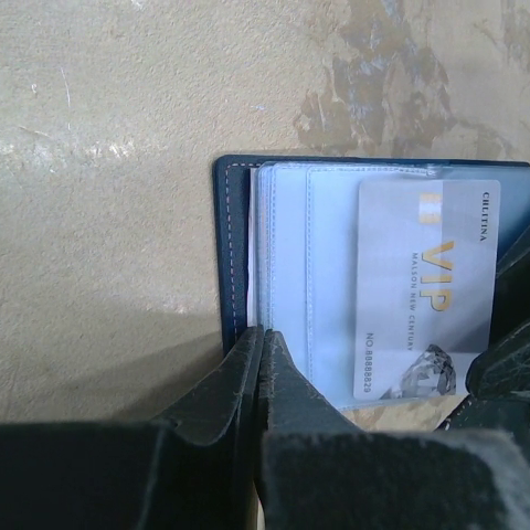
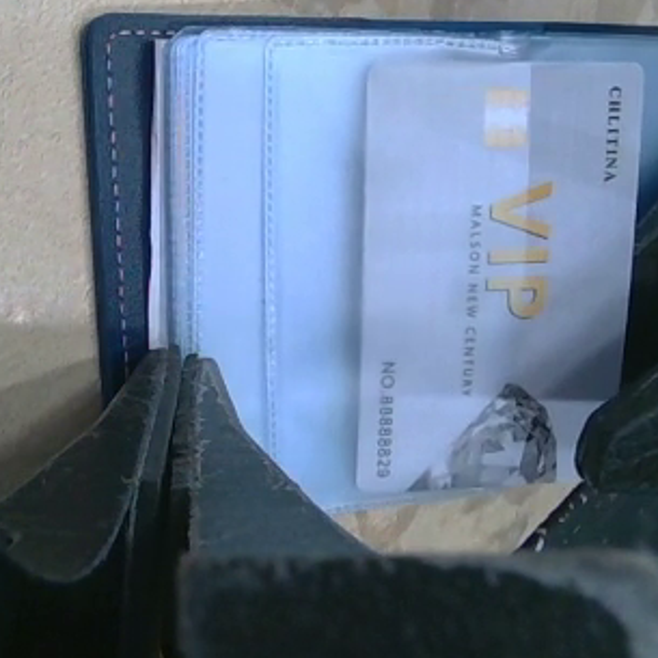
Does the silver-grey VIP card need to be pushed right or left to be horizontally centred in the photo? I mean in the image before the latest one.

left

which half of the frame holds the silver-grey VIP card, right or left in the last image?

right

